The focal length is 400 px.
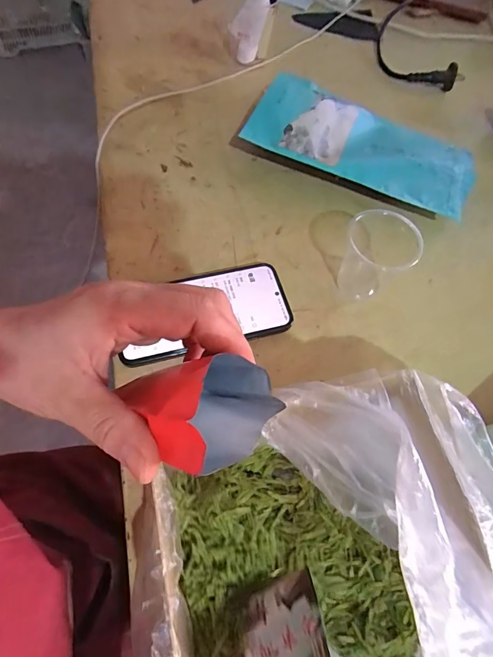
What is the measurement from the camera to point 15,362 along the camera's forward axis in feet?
0.62

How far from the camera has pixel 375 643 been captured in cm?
26.2

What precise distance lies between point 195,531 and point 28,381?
0.16 m

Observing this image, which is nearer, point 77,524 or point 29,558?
point 29,558

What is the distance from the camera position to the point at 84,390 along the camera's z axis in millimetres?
188

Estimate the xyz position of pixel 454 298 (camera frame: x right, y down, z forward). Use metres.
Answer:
(0.226, -0.032, 0.433)

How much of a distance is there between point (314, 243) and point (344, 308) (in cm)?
8.3

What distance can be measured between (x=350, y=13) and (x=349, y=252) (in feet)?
1.57

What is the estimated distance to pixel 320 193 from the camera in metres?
0.47

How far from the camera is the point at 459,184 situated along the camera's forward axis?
1.486 feet

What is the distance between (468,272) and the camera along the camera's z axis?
1.488 ft

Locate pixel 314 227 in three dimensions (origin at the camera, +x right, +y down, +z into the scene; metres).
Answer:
(0.075, -0.112, 0.444)

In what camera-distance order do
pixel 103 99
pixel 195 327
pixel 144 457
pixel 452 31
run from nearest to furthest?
1. pixel 144 457
2. pixel 195 327
3. pixel 103 99
4. pixel 452 31

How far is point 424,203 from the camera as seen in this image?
16.99 inches

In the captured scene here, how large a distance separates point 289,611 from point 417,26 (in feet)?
2.69

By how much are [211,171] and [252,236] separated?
10.4 centimetres

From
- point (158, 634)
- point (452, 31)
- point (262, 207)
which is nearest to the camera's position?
point (158, 634)

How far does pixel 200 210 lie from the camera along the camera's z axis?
44.1cm

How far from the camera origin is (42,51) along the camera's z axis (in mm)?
1617

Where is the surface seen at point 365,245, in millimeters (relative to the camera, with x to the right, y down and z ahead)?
(127, -89, 427)

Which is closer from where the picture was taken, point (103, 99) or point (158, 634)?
point (158, 634)

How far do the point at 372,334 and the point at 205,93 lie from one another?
390 millimetres

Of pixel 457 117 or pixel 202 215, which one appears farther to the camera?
pixel 457 117
